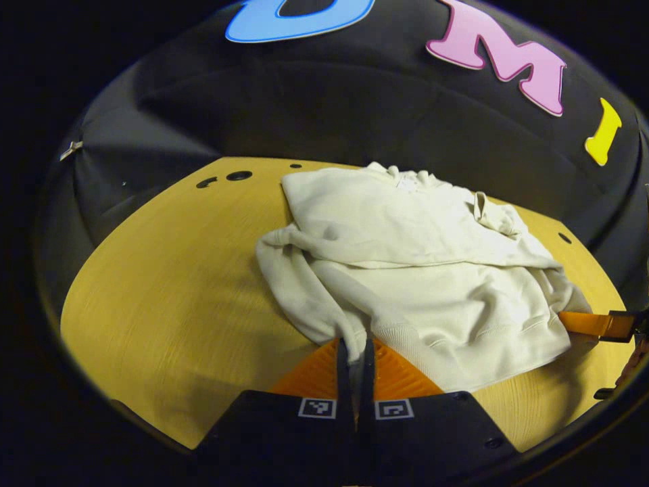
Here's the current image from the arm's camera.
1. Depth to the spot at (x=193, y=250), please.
8.6 inches
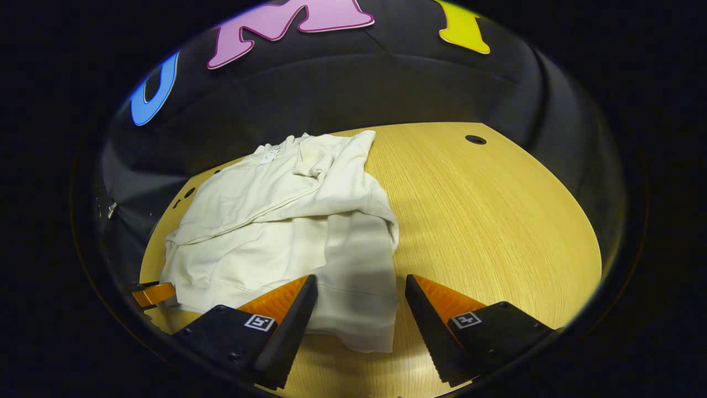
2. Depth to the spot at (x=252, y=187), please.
12.8 inches
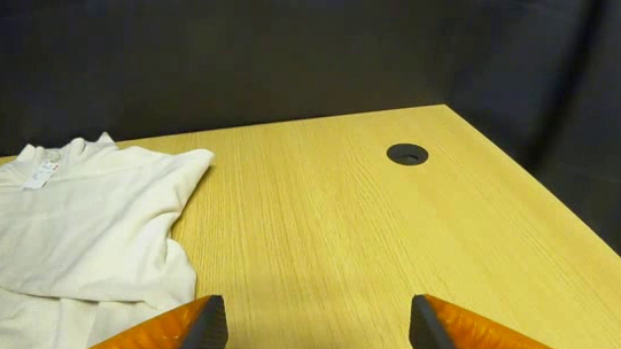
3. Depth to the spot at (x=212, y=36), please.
16.6 inches
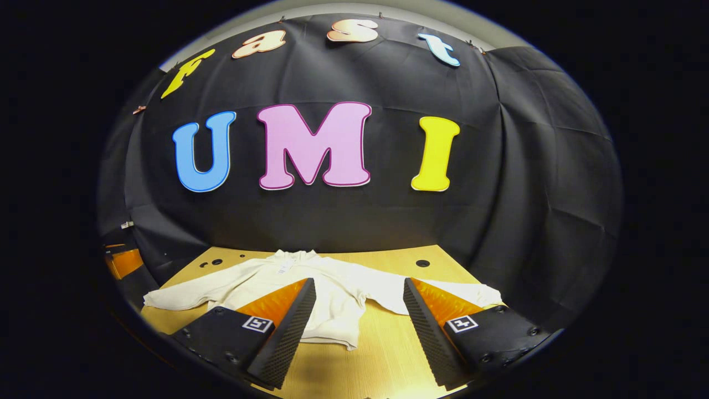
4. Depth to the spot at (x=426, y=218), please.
26.5 inches
